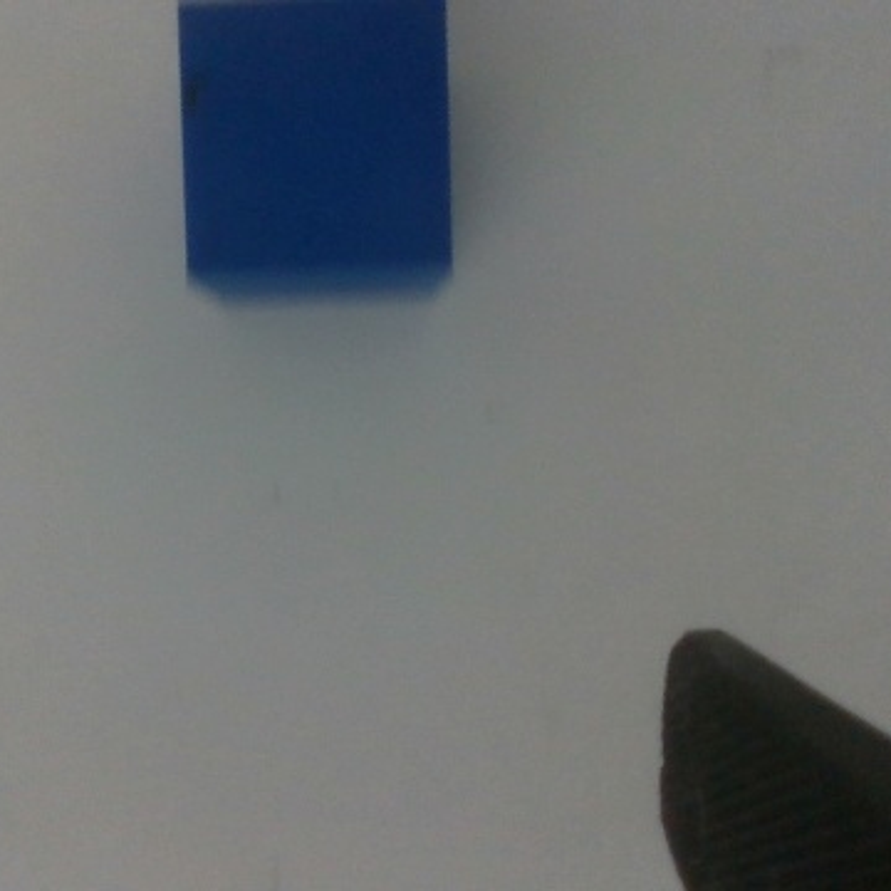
### How far is the fingertip position from the blue cube?
About 0.128 m.

